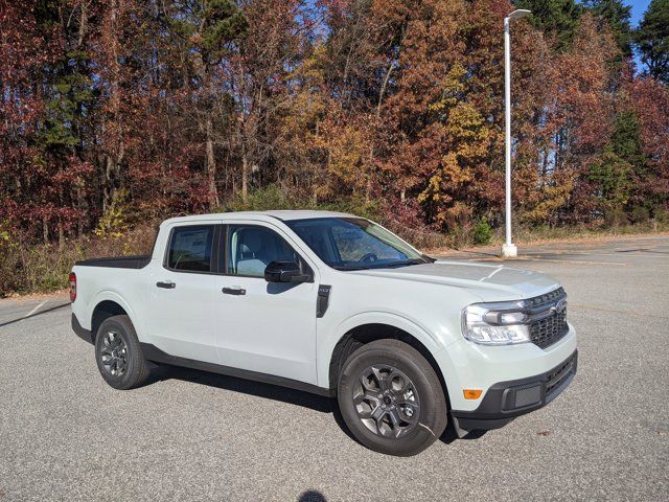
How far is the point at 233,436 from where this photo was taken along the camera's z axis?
4273mm

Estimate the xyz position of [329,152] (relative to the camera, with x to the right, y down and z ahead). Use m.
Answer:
(-0.22, -4.56, 25.31)

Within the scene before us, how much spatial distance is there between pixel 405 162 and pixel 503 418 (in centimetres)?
2315

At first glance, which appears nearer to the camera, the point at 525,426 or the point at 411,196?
the point at 525,426

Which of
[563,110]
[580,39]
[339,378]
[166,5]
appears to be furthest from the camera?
[580,39]

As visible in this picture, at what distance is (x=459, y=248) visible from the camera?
78.1 ft

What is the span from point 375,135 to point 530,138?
27.5 ft

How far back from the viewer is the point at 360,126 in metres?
26.2

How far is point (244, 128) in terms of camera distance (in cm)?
2344

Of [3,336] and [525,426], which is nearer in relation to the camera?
[525,426]

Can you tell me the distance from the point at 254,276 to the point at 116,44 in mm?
19507

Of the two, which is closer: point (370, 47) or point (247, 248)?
point (247, 248)

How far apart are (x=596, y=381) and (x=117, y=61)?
21330mm

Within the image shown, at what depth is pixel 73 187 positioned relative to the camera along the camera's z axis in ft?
68.0

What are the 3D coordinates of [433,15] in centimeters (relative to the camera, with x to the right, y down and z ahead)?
(483, -1152, 2681)

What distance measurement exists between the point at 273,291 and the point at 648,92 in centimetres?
4509

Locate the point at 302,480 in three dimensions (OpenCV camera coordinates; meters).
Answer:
(-0.20, 1.47, 3.52)

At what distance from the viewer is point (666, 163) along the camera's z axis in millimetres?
38438

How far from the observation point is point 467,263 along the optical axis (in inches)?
198

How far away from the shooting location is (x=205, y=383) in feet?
18.9

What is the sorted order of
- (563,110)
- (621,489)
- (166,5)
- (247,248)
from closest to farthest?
(621,489)
(247,248)
(166,5)
(563,110)

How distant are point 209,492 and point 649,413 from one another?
3512 mm

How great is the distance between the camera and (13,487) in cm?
354
